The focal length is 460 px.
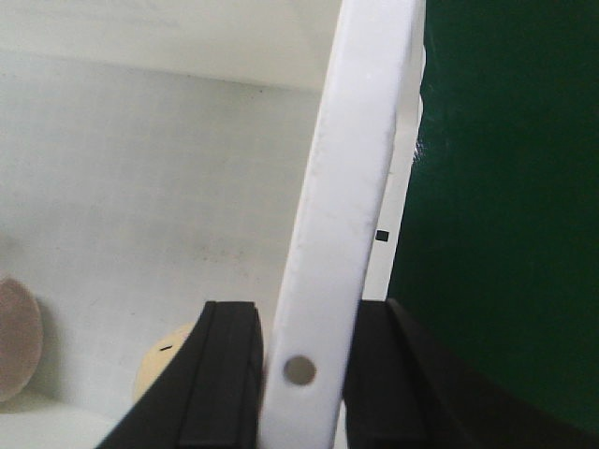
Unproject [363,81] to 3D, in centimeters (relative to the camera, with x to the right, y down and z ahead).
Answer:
(1.3, -2.6, 9.2)

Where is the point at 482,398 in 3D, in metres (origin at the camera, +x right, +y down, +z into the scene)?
(0.029, 0.030, 0.075)

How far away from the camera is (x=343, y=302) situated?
86 millimetres

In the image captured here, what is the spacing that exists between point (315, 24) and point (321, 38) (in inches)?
0.61

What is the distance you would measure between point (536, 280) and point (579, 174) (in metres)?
0.095

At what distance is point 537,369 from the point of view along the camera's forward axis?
352 mm

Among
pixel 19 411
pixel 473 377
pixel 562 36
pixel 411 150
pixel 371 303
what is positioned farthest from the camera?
pixel 562 36

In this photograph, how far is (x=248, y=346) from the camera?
9.3 centimetres

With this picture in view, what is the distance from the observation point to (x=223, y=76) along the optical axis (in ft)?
1.165

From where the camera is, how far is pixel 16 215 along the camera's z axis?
39.5 centimetres

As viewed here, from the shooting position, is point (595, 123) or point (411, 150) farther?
point (595, 123)

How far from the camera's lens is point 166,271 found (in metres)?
0.358

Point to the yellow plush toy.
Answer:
(162,362)

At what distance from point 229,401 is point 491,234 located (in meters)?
0.346

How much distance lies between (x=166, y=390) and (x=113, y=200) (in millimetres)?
324

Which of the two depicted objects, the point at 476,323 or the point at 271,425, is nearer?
the point at 271,425

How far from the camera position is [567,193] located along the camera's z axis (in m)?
0.378

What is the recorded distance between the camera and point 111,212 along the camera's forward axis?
376 millimetres
